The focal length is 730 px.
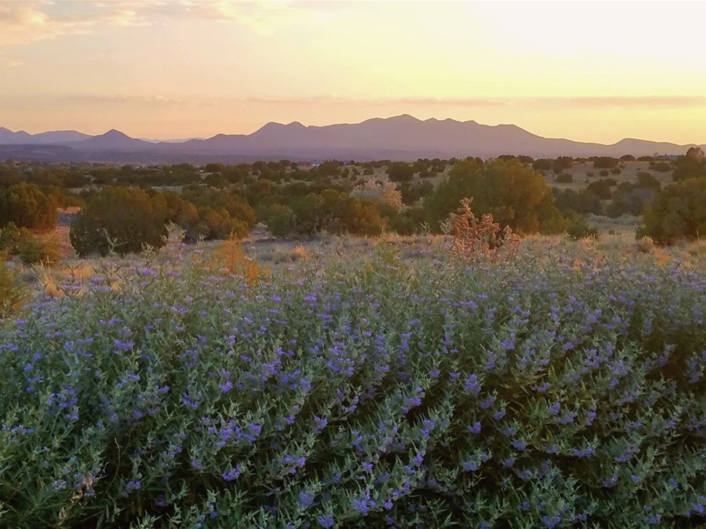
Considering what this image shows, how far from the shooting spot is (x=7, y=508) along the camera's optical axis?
2.72 meters

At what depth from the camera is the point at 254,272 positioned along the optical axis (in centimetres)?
604

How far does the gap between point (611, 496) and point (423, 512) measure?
907 millimetres

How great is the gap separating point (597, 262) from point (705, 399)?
1.50 m

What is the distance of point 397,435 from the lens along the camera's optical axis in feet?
10.1

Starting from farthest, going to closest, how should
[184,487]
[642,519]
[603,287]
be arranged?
[603,287], [642,519], [184,487]

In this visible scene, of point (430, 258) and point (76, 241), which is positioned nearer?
point (430, 258)

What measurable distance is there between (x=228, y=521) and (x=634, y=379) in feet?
6.74

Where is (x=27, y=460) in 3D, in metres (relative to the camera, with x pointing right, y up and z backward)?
(-1.24, -0.75, -2.76)

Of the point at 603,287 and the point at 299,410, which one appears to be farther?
the point at 603,287

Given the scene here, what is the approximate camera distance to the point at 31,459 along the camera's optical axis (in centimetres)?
265

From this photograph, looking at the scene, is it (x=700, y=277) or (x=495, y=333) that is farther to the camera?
(x=700, y=277)

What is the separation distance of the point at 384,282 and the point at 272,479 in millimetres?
1745

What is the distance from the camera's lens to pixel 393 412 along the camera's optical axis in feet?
9.96

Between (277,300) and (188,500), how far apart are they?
114 centimetres

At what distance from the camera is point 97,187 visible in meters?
51.9

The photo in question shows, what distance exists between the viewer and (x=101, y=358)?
3194 mm

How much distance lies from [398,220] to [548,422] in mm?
25439

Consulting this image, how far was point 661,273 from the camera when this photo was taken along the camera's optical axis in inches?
189

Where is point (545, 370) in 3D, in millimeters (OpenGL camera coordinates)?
(950, -523, -3646)

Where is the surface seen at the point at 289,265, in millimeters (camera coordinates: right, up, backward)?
(-801, -7, -9265)

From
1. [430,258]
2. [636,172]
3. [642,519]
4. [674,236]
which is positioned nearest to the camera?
[642,519]

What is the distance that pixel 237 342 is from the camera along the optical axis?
133 inches
